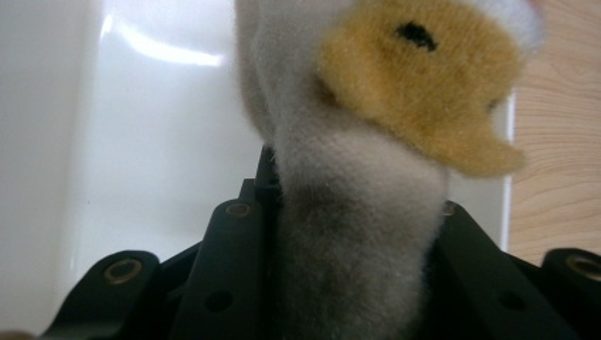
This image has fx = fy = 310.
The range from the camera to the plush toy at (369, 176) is 2.4 in.
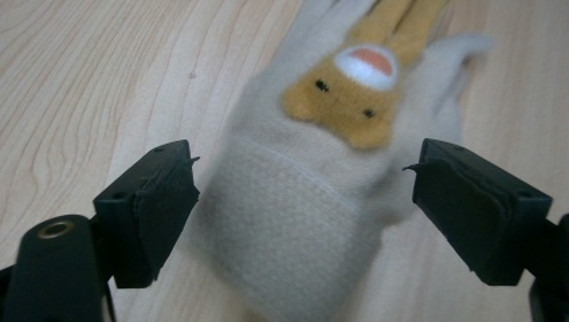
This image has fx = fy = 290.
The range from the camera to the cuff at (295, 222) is 4.0 in.
